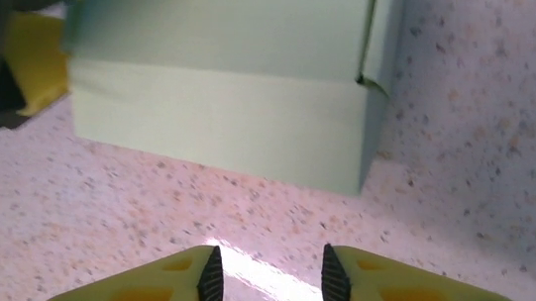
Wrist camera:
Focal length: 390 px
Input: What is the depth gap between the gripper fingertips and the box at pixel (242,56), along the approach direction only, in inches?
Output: About 2.9 inches
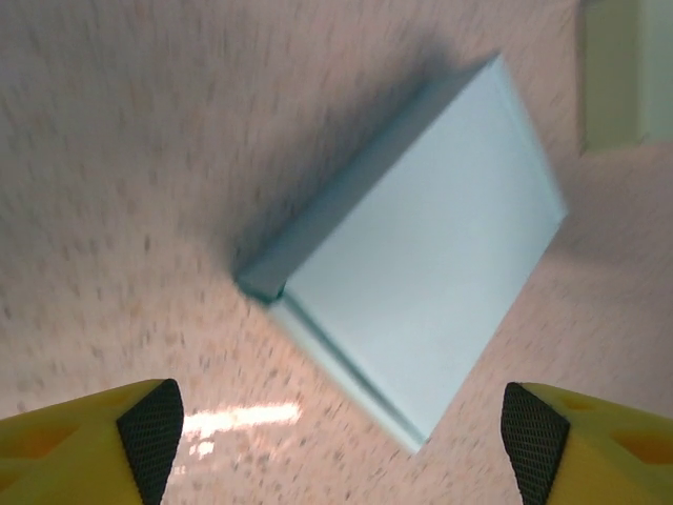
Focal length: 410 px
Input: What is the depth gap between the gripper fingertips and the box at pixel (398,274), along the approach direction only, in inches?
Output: About 2.9 inches
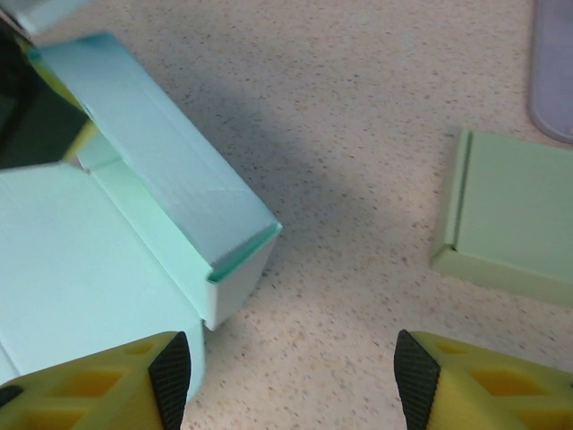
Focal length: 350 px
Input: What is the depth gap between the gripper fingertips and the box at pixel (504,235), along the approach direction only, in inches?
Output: About 5.5 inches
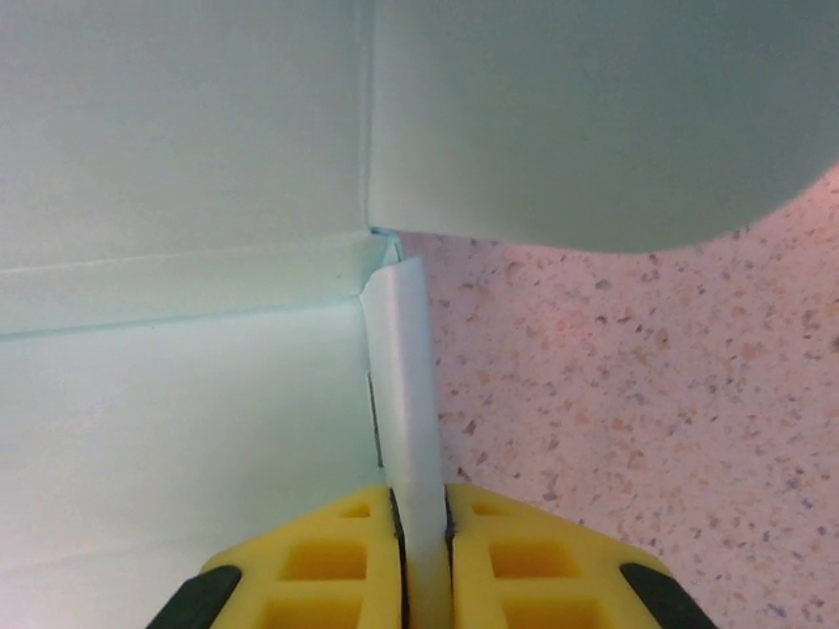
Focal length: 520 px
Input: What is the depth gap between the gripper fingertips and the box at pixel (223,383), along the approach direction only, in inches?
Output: About 0.5 inches
